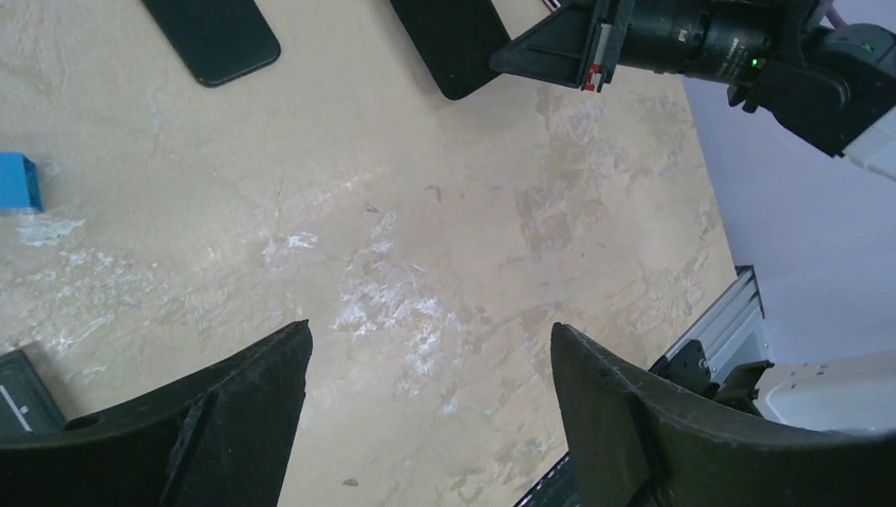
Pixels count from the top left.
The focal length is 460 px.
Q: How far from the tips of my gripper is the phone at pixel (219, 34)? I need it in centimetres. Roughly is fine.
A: Approximately 32 cm
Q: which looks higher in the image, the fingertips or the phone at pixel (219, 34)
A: The phone at pixel (219, 34)
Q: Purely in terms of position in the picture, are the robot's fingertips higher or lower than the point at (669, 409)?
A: Higher
